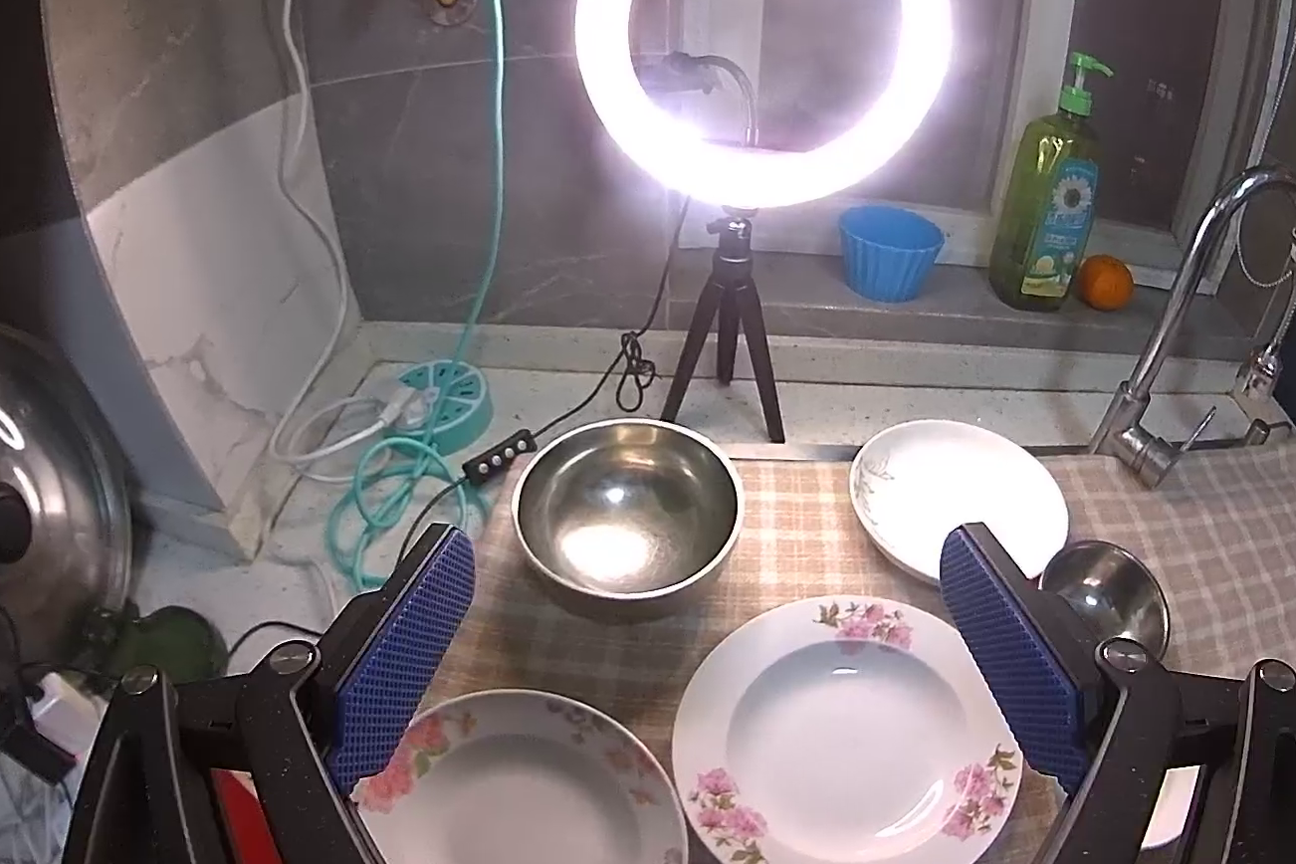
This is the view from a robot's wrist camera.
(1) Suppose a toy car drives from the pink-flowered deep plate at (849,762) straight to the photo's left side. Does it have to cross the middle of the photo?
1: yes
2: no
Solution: 1
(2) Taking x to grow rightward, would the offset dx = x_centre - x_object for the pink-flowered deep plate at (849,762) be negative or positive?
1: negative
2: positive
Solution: 1
